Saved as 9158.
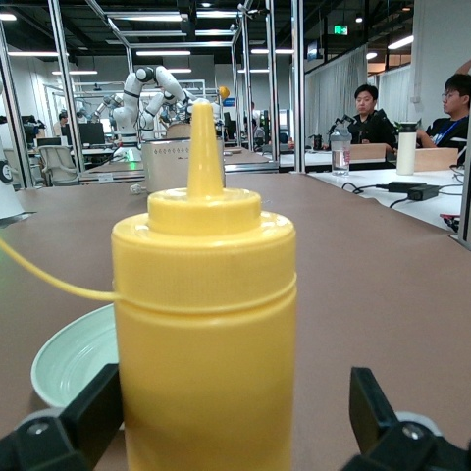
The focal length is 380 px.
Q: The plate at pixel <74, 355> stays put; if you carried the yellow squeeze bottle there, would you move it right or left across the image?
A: left
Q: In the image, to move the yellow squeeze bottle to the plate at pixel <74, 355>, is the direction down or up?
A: down
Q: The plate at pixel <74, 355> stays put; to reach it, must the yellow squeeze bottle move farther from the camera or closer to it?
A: farther
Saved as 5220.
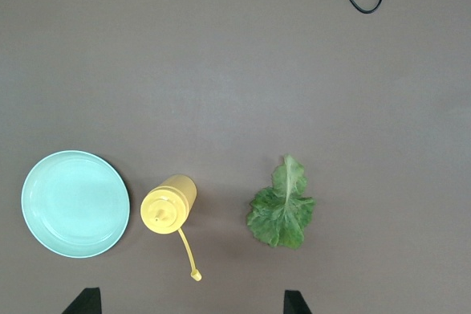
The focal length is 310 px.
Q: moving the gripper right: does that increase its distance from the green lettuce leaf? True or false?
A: false
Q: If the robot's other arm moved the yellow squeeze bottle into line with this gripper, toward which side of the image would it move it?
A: right
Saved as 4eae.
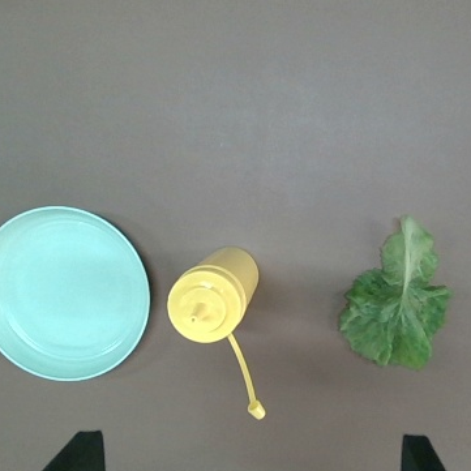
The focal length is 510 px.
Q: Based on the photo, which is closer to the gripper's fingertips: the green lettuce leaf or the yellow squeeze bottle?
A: the yellow squeeze bottle
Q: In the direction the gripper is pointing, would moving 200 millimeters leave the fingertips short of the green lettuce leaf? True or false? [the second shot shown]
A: true
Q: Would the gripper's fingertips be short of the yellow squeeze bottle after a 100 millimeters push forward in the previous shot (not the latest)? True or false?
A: true
